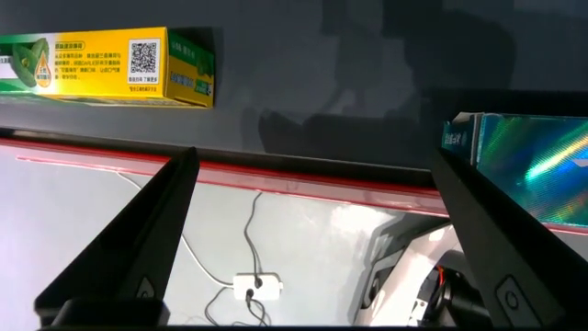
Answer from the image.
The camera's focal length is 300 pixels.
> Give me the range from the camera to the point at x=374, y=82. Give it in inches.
6.4 in
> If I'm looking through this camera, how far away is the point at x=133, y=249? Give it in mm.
82 mm
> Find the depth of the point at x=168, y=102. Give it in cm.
16.5 cm
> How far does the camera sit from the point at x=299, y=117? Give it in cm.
17.3 cm
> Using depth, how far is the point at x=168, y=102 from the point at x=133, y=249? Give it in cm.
10.5 cm
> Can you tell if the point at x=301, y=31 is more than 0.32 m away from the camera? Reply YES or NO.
NO
